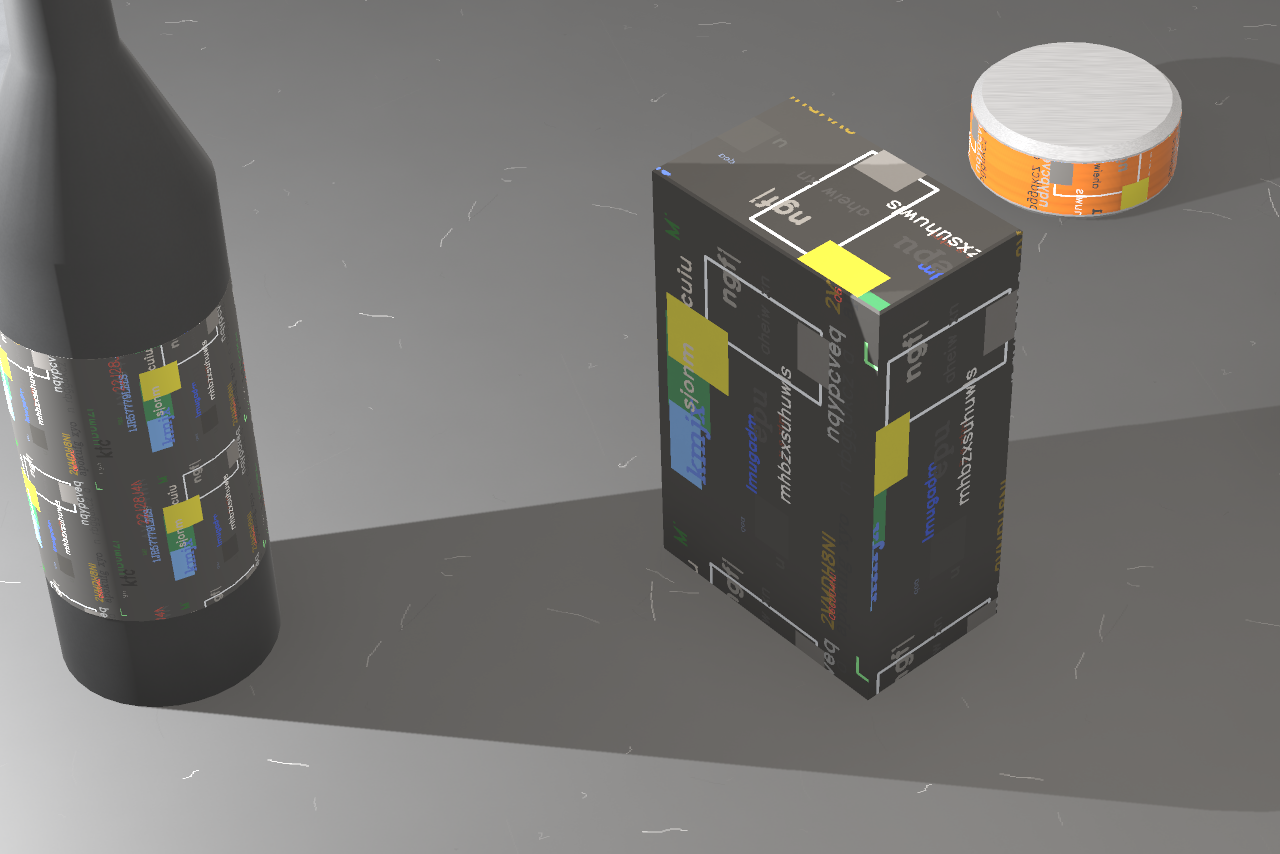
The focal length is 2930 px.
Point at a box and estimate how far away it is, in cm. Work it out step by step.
Position in the image: (834, 389)
Endpoints: (806, 654), (842, 125)
Span in the image = √((842 - 806)² + (654 - 125)²) = 530 px
True span ≈ 18.1 cm
Distance = focal length · true span / span in the image = 2930 · 18.1 / 530 = 100.1 cm
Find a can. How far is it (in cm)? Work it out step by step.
Position in the image: (1074, 130)
Endpoints: (970, 124), (1178, 136)
Span in the image = √((1178 - 970)² + (136 - 124)²) = 208 px
True span ≈ 8.3 cm
Distance = focal length · true span / span in the image = 2930 · 8.3 / 208 = 116.9 cm
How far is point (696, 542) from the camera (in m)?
1.02
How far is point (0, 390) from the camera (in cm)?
111.9
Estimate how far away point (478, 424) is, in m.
1.10
